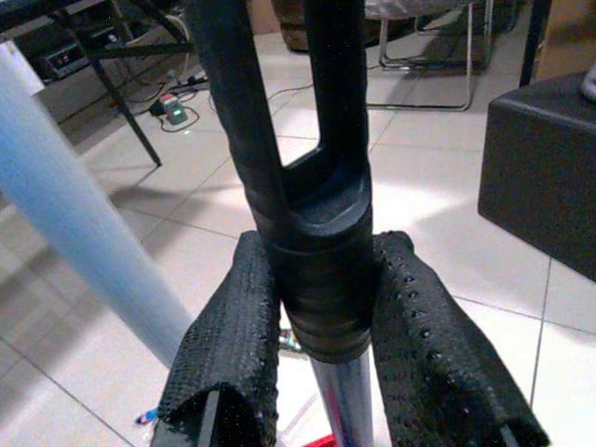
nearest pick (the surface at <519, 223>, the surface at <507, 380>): the surface at <507, 380>
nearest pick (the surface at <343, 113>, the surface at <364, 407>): the surface at <343, 113>
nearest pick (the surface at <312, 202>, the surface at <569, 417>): the surface at <312, 202>
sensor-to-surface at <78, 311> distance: 39.7 inches
